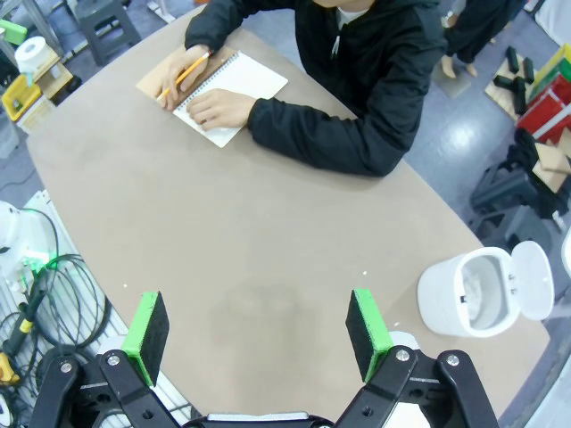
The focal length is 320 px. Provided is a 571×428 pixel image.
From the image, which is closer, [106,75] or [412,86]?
[412,86]

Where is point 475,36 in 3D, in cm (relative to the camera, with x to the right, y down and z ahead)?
(108.1, -105.6, 140.6)

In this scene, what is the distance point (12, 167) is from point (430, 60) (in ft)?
7.087

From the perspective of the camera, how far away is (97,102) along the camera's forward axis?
0.626m

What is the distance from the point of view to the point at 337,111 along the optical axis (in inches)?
24.94

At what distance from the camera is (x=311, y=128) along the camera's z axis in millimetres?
540

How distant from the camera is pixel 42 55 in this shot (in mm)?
1252

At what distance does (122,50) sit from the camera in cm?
177.9

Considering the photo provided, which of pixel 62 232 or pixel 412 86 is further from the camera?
pixel 62 232

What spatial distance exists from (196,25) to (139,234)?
1.529 ft

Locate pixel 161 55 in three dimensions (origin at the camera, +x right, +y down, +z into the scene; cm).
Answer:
(-29.8, -39.5, 66.4)

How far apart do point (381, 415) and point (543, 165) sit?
1.530 metres

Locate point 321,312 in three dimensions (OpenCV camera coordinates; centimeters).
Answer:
(5.9, 15.3, 52.8)

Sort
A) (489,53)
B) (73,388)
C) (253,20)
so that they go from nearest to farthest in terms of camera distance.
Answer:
(73,388) < (253,20) < (489,53)

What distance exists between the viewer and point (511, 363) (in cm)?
50.5

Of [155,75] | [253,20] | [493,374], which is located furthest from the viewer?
[253,20]

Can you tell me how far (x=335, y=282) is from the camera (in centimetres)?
54.2

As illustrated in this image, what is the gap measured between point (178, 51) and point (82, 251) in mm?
501

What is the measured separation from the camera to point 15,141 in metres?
1.455

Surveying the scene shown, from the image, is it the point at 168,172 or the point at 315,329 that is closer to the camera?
the point at 315,329

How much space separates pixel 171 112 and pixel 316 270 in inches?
16.90

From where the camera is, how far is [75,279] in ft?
2.141

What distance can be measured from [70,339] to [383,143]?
802mm
